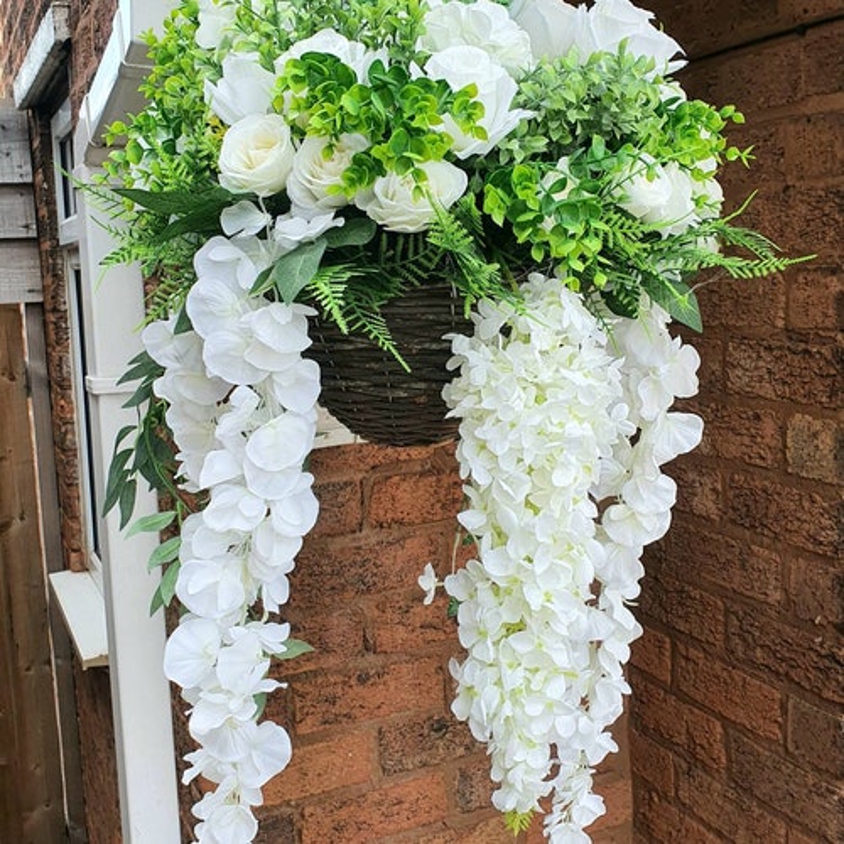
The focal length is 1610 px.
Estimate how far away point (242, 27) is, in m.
1.50
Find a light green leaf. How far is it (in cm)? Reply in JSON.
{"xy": [297, 269], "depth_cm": 141.2}
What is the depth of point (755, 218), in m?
2.25
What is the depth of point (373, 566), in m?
2.31
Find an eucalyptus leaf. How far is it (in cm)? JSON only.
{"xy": [174, 200], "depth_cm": 148.9}
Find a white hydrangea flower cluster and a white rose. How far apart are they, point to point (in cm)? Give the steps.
White hydrangea flower cluster: pixel (556, 534), depth ≈ 149.6 cm
White rose: pixel (407, 205), depth ≈ 140.5 cm
Offset in the image plane ≈ 32.4 cm
Depth offset = 149.6 - 140.5 = 9.1 cm
Straight-line distance = sqrt(offset in the image plane^2 + depth offset^2) = sqrt(32.4^2 + 9.1^2) = 33.7 cm
